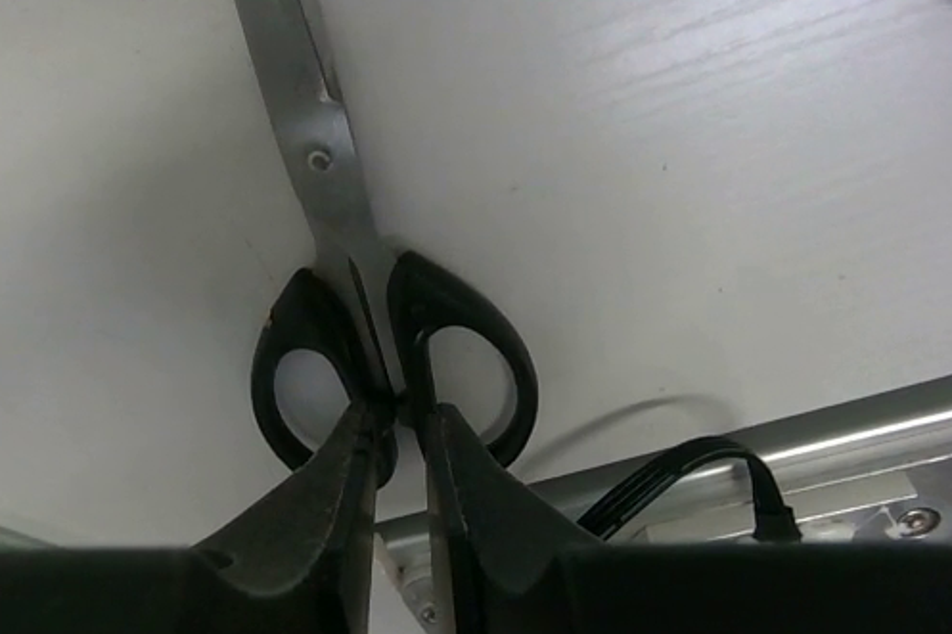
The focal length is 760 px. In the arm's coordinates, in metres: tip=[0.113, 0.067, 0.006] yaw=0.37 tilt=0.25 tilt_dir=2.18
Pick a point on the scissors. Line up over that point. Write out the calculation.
Scissors: at (368, 307)
Where the gripper would land: (403, 375)
Error right in the image ≈ -0.007 m
Error up in the image ≈ 0.019 m
Image right, in the arm's axes = (cos(yaw), sin(yaw)) = (cos(0.37), sin(0.37)) = (0.932, 0.362)
Image up, in the arm's axes = (-sin(yaw), cos(yaw)) = (-0.362, 0.932)
Move = error right × image right + error up × image up = -0.007 × (0.932, 0.362) + 0.019 × (-0.362, 0.932) = (-0.013, 0.015) m
New position = tip + move = (0.113, 0.067) + (-0.013, 0.015) = (0.100, 0.082) m
Distance to move = √((-0.013)² + 0.015²) = 0.01985 m
Lined up already (within 0.02 m)? 0.01985 < 0.02, so yes
